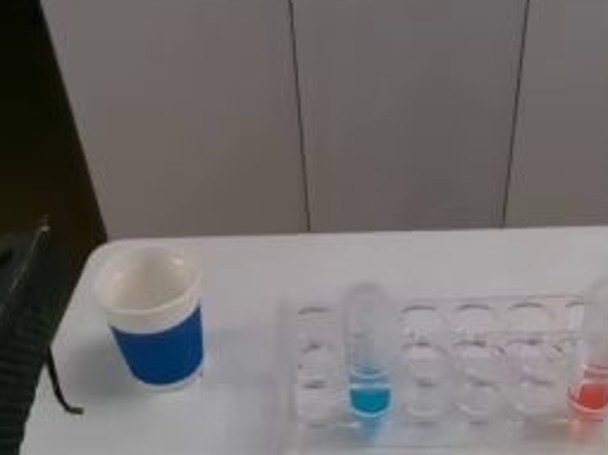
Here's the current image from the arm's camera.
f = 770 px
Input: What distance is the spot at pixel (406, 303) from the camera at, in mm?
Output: Its depth is about 542 millimeters.
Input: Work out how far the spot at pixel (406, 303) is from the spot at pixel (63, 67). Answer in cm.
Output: Around 93 centimeters.
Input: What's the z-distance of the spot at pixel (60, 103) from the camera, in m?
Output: Roughly 2.65 meters.
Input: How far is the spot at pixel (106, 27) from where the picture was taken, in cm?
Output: Close to 127 centimeters.
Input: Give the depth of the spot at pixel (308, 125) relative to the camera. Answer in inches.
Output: Depth: 58 inches.
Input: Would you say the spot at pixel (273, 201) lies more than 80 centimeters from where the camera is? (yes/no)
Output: Yes
